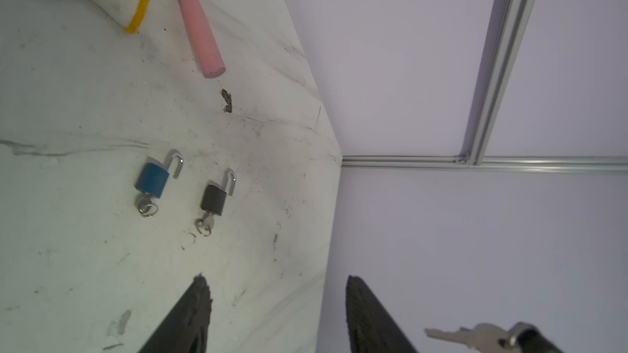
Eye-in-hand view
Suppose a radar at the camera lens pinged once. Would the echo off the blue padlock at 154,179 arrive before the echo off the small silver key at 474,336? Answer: No.
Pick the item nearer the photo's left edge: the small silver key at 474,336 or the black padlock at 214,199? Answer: The black padlock.
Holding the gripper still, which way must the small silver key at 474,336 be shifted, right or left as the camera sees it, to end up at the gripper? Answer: Left.
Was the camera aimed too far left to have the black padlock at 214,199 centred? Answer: No.
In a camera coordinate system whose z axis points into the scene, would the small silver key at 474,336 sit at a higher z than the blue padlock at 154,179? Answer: No.
